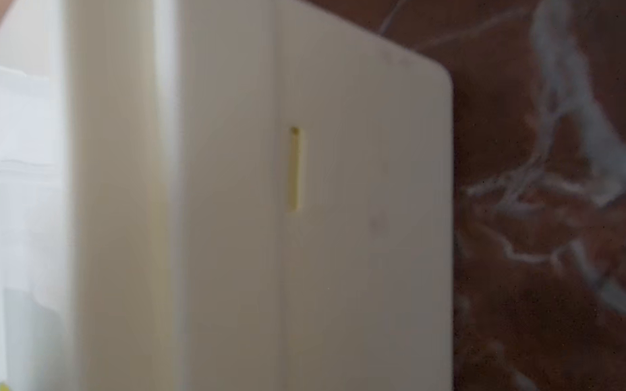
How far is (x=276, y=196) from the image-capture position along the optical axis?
0.076m

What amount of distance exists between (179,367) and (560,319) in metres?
0.086

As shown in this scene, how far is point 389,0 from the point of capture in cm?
14.2

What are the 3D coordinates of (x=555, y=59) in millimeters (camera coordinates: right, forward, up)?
(49, 115, 27)

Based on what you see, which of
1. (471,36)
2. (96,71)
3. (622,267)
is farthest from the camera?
(471,36)

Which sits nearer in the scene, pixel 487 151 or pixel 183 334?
pixel 183 334

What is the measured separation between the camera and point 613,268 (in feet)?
0.350

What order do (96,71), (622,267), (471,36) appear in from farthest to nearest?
1. (471,36)
2. (622,267)
3. (96,71)

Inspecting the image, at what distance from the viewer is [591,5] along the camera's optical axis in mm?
111

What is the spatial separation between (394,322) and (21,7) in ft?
0.299

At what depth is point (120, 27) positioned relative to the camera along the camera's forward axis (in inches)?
2.44

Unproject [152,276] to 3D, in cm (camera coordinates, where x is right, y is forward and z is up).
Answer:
(-2.4, 6.3, -1.1)

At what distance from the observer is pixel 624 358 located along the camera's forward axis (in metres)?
0.105

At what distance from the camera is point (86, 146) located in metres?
0.058

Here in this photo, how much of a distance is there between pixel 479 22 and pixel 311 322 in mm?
83

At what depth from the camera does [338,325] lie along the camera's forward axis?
0.289 feet

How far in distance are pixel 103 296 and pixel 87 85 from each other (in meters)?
0.028

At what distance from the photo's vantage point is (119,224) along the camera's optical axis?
60 millimetres

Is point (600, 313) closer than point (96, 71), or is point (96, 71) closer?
point (96, 71)

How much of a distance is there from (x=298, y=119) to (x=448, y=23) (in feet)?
0.219

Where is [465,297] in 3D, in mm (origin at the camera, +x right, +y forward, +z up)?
(36, 125, -24)

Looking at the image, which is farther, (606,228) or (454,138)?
(454,138)

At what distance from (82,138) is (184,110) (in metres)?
0.015
